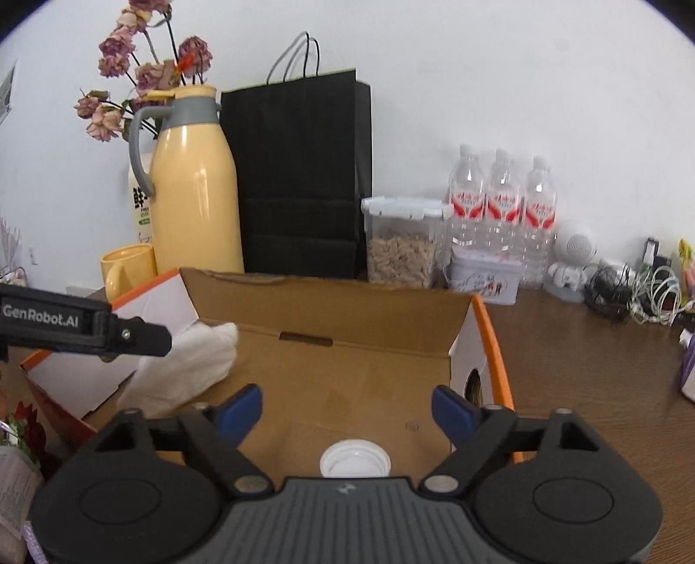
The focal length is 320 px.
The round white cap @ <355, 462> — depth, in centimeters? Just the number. 18.6
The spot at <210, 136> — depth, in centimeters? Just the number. 36.3
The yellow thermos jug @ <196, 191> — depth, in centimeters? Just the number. 37.0
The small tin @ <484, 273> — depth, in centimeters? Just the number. 42.0
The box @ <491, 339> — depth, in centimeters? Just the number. 20.2
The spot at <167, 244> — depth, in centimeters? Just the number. 39.0
